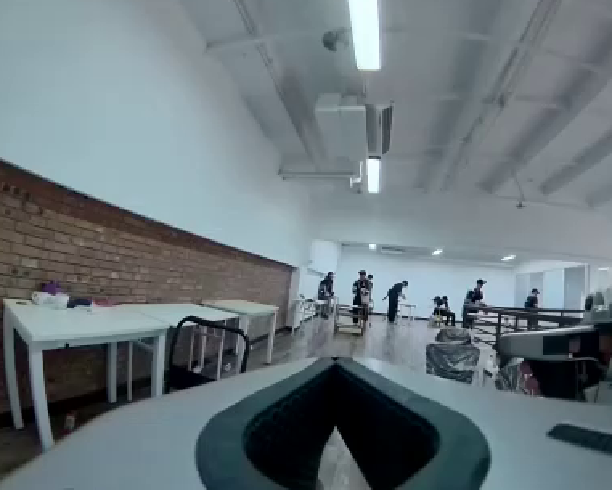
(1) For this photo, is the surface at (277, 105) or the spot at (206, 323) closer to the camera?
Solution: I'd say the spot at (206, 323).
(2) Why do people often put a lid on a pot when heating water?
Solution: A lid keeps heat in, so the water boils sooner.
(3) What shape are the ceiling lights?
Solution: Long, narrow rectangles.
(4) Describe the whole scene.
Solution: This is a large indoor room with a high white ceiling, bright strip lights and a brick wall on the left with white tables along it. Several people in dark clothing are standing or working toward the back. The dark jaws of a gripper are in the foreground.
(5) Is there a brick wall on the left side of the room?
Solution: Yes, a brown brick wall runs along the left side.
(6) Measure how far the spot at (206, 323) and the surface at (277, 105) are from each other. Roughly is fine.
Solution: Just about 8 feet.
